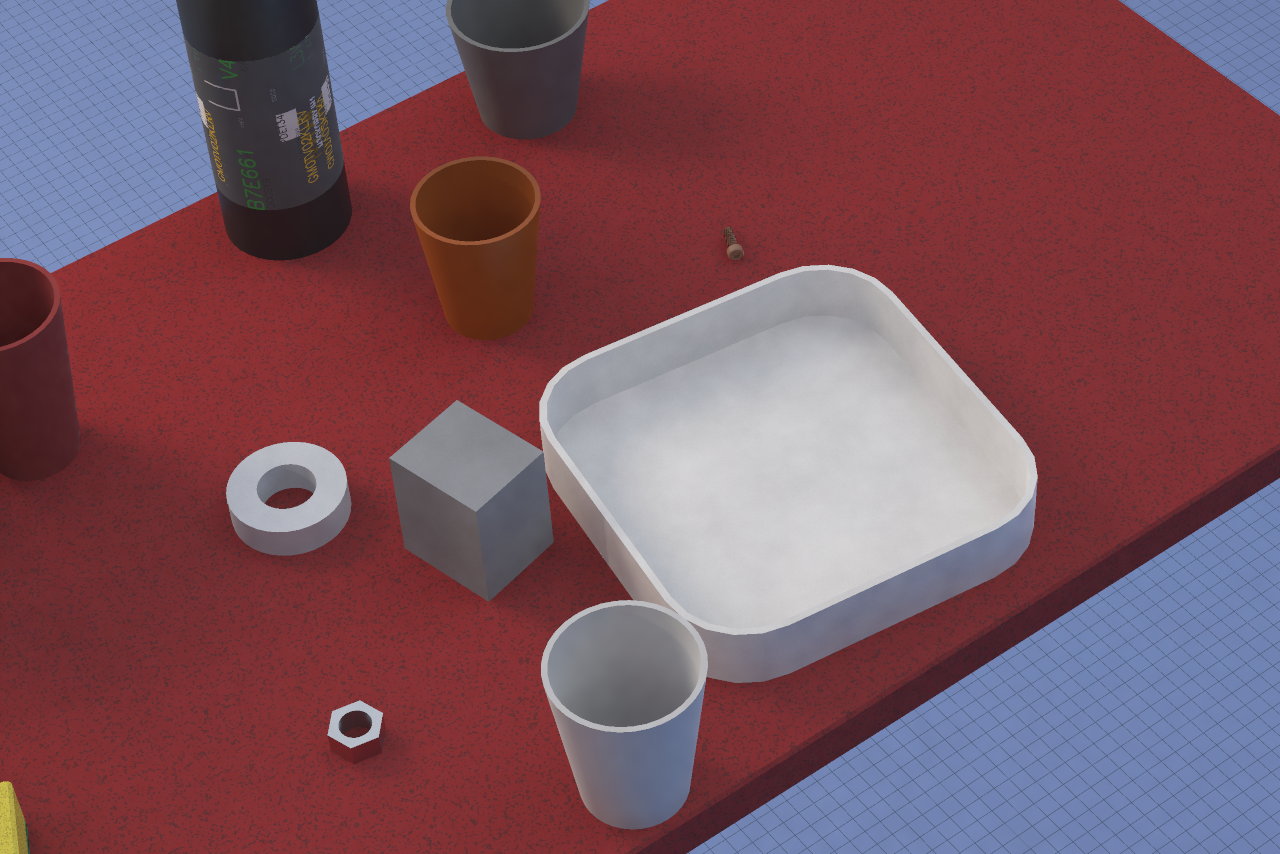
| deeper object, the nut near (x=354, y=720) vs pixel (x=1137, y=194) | pixel (x=1137, y=194) |
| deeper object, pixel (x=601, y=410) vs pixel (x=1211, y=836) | pixel (x=1211, y=836) |
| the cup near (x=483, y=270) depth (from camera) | 5.1 feet |
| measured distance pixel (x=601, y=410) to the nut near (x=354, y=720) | 0.8 feet |
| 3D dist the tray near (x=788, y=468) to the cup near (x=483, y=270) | 0.7 feet |
